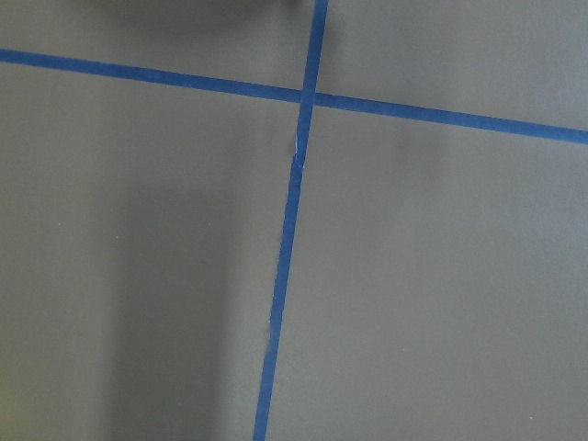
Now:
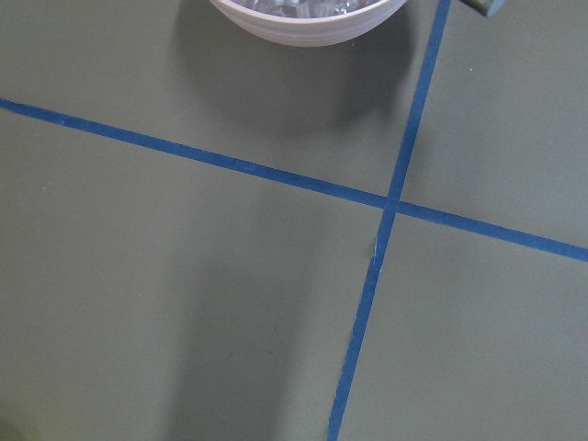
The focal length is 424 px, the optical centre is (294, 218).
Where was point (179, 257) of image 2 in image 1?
[95, 180]
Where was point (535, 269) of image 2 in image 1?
[455, 146]
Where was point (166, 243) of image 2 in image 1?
[79, 168]
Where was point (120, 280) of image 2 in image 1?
[37, 212]
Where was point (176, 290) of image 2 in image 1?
[98, 215]
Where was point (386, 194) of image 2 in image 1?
[301, 87]
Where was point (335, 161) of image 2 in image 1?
[244, 58]
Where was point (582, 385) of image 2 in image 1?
[506, 252]
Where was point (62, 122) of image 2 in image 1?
out of view
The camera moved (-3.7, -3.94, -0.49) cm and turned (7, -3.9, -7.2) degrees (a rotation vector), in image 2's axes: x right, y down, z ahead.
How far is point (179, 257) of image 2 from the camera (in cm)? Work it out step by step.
In image 1: (95, 180)
Lens distortion: small
Corrected for the turn = (95, 180) rotated by (-7, 3.9, 7.2) degrees = (133, 210)
Parallax in y = 210 - 257 = -47 px
Pixels from centre = 210 - 218 = -8 px
Depth = (focal length · move down - pixels from centre · move ahead) / parallax = (424 · (-3.94) - (-8) · (-0.49)) / (-47) = (-1670.56 - 3.92) / (-47) = -1674.48 / (-47) = 35.6 cm
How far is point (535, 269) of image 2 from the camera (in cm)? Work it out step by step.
In image 1: (455, 146)
Lens distortion: small
Corrected for the turn = (455, 146) rotated by (-7, 3.9, 7.2) degrees = (492, 220)
Parallax in y = 220 - 269 = -49 px
Pixels from centre = 220 - 218 = 2 px
Depth = (focal length · move down - pixels from centre · move ahead) / parallax = (424 · (-3.94) - 2 · (-0.49)) / (-49) = (-1670.56 - (-0.98)) / (-49) = -1669.58 / (-49) = 34.1 cm
